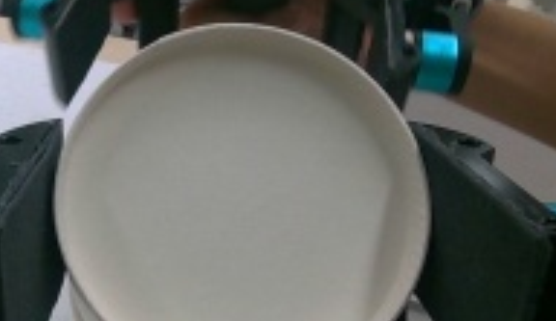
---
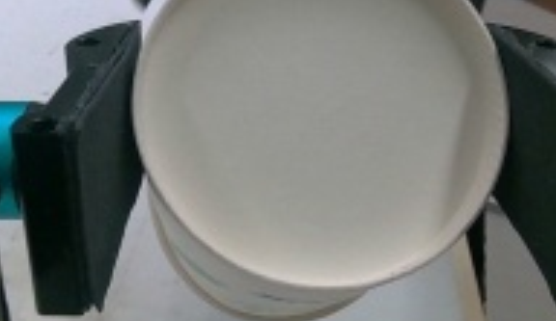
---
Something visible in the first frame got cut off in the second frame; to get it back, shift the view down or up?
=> up
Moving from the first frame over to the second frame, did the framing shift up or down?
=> down
